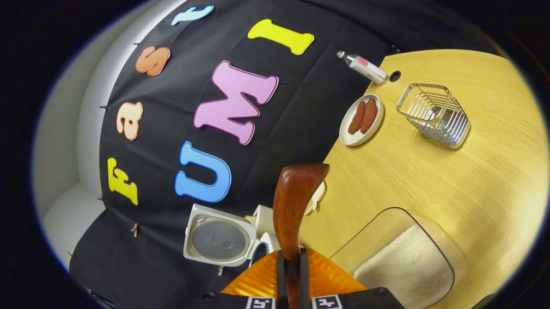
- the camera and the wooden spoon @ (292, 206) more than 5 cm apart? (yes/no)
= yes
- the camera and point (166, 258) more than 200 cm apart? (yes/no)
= no
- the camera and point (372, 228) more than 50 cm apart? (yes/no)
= no
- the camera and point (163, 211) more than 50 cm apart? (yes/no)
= yes
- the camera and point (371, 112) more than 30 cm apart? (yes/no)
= yes
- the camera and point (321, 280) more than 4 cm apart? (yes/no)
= yes
